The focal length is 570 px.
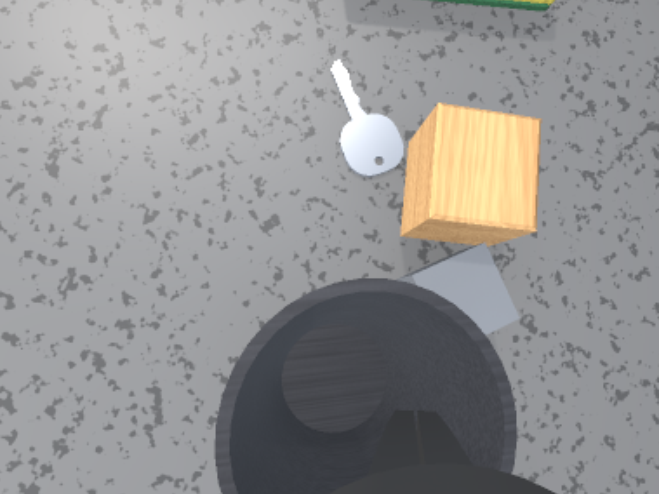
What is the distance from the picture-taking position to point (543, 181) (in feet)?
0.804

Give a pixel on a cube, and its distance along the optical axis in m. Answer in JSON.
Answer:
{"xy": [470, 286], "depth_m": 0.207}

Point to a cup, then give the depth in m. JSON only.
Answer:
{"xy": [352, 395], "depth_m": 0.227}

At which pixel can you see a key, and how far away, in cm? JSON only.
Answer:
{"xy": [366, 133], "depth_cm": 23.9}

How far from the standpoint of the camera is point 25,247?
229 mm

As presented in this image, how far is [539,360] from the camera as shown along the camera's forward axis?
9.32 inches

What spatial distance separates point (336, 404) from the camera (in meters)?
0.226

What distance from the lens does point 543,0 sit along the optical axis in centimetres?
24.3

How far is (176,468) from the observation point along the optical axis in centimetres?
22.4

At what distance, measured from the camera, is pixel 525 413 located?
234mm

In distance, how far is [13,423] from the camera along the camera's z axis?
0.223 m

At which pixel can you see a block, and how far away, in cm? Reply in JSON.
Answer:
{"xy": [472, 176], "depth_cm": 18.8}
